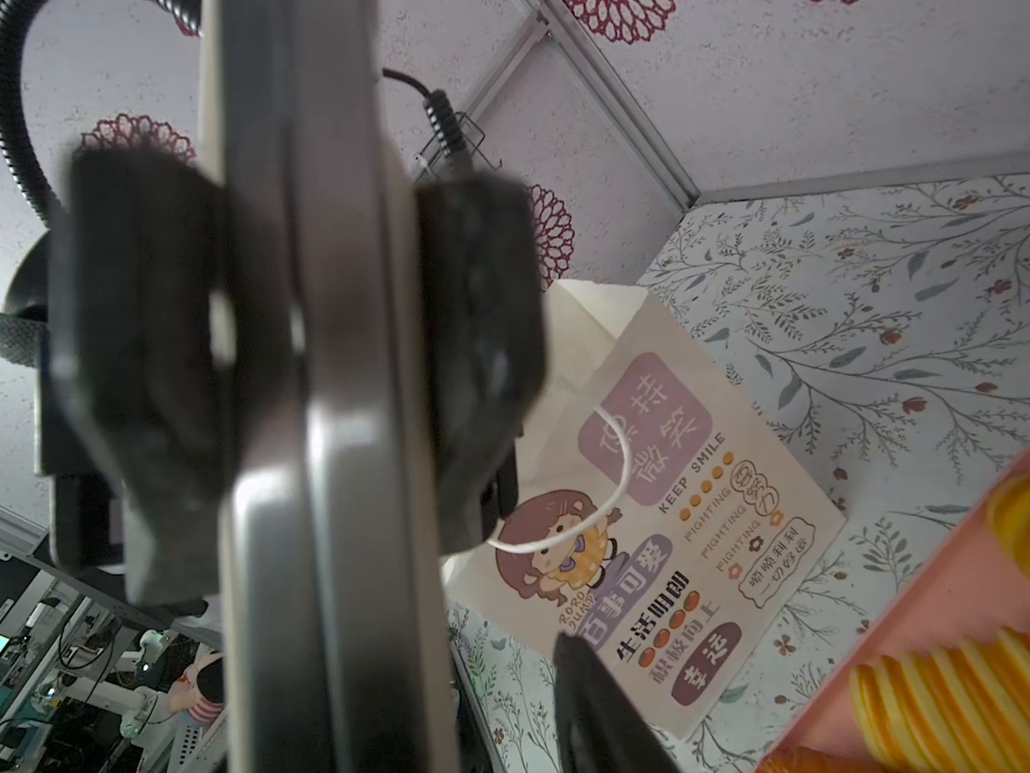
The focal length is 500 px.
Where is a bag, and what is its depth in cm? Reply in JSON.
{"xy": [674, 582], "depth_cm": 34.9}
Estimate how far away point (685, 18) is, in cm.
60.6
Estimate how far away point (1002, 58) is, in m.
0.427
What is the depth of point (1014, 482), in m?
0.301
